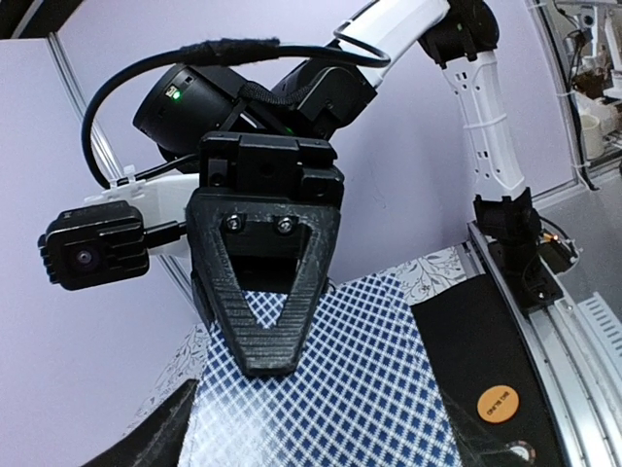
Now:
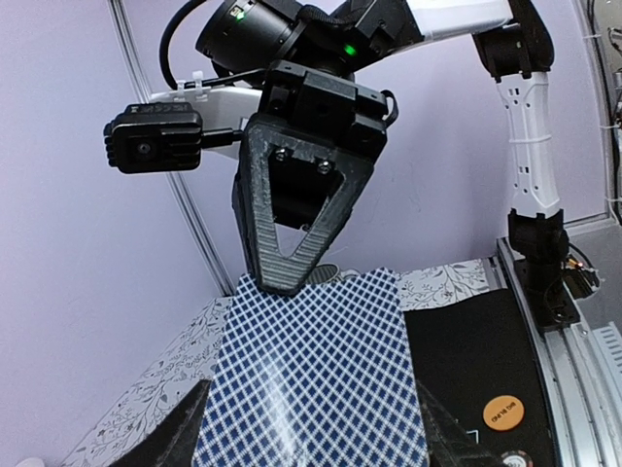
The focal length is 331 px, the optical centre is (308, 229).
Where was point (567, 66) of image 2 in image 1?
[514, 41]
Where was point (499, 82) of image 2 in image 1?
[444, 68]
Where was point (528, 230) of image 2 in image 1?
[495, 214]
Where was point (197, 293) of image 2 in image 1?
[177, 323]
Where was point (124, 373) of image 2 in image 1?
[118, 415]
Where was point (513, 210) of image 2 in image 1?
[478, 196]
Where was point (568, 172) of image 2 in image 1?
[529, 146]
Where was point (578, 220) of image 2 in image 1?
[547, 191]
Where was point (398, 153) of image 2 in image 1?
[354, 153]
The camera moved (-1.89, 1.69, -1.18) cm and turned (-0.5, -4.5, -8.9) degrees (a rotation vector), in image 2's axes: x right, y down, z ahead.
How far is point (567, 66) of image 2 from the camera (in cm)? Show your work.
Match in image 1: (514, 41)
Lens distortion: too large to triangulate
Estimated depth ≈ 45.6 cm
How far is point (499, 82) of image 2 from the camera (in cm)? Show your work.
Match in image 1: (444, 68)
Lens distortion: too large to triangulate
Estimated depth ≈ 35.4 cm
